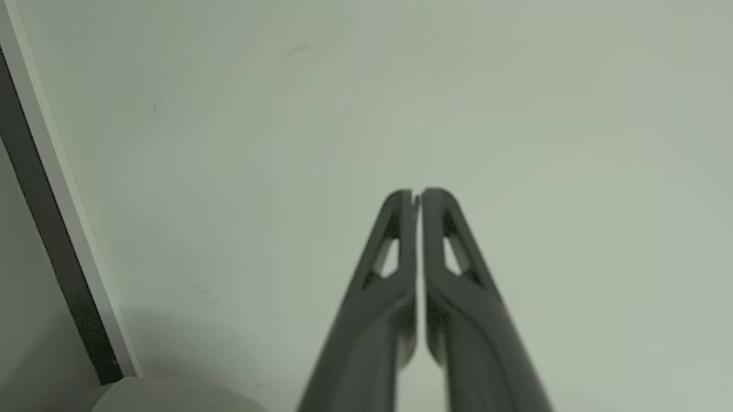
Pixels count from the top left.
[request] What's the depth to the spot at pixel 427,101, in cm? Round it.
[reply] Looks like 60 centimeters.
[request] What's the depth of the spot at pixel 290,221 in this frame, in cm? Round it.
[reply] Roughly 71 centimeters.
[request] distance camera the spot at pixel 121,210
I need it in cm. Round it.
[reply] Its depth is about 73 centimeters.
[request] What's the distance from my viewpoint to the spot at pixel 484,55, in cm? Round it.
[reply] Estimated at 57 centimeters.
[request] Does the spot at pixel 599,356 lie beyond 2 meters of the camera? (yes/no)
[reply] no
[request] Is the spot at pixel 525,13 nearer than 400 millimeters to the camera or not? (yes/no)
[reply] no
